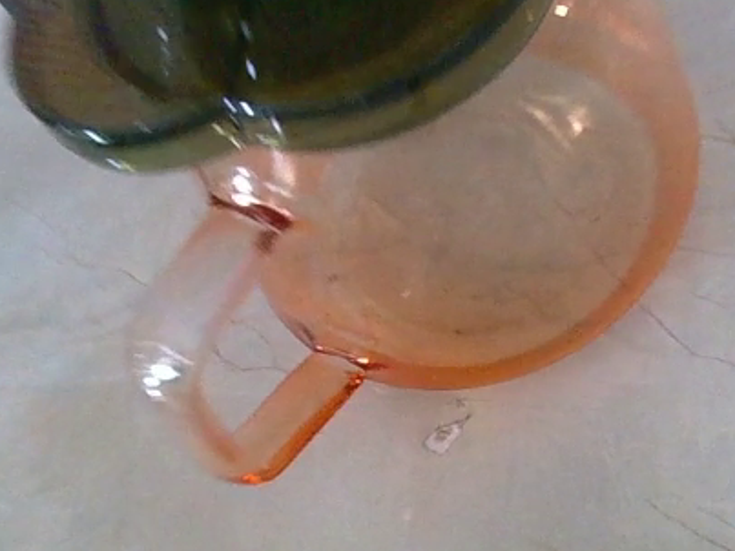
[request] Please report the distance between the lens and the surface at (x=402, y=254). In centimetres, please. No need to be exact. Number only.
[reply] 18
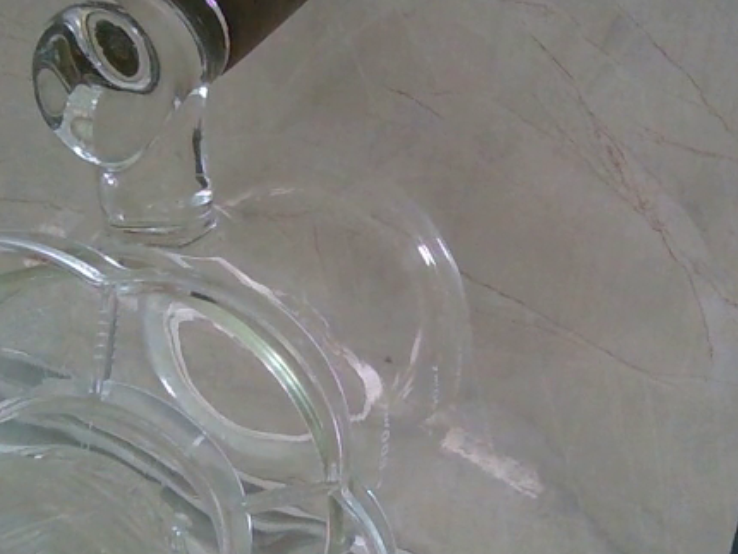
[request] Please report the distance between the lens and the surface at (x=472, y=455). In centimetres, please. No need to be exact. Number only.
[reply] 21
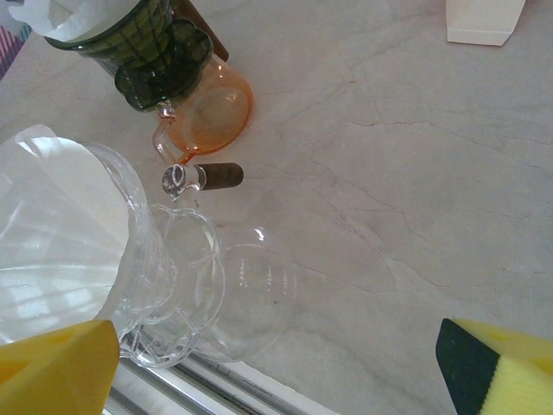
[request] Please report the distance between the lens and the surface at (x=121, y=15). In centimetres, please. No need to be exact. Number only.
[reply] 22
